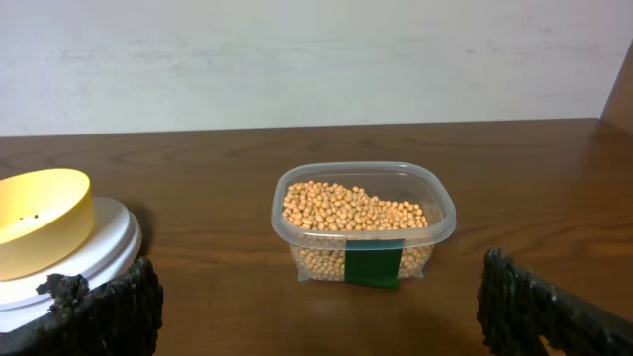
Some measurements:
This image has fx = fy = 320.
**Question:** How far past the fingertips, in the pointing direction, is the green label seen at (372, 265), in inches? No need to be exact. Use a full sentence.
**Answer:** The fingertips would draw level with the green label seen at (372, 265) after a forward move of 6 in.

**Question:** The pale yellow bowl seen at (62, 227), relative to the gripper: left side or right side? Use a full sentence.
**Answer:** With the gripper as reference, the pale yellow bowl seen at (62, 227) sits to the left.

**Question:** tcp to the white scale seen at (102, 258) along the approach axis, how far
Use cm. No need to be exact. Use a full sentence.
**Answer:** Looking down the gripper's axis, the fingertips are behind the white scale seen at (102, 258) by 15 cm.

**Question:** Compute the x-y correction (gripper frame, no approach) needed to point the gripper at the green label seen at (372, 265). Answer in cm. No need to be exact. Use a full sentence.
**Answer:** Move the gripper 5 cm to the right and 11 cm down.

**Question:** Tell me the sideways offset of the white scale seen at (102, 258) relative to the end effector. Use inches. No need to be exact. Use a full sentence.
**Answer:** The side offset from the fingertips to the white scale seen at (102, 258) works out to 7 in to the left.

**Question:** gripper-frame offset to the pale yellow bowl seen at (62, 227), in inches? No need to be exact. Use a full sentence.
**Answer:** Shift 8 in to the left, 3 in down and 6 in forward.

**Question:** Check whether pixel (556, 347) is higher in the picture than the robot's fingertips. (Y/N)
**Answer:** N.

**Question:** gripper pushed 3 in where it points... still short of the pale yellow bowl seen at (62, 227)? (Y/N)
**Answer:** Y.

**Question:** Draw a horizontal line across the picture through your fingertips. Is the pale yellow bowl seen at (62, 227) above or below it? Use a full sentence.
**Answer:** The pale yellow bowl seen at (62, 227) appears above the fingertips in the picture.

